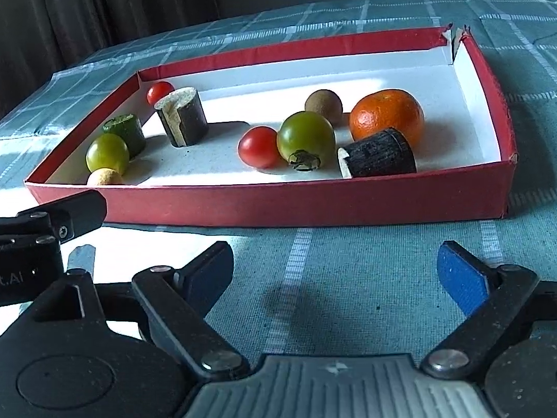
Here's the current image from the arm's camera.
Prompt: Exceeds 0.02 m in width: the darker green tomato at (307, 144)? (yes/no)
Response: yes

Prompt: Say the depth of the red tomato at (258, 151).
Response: about 0.230 m

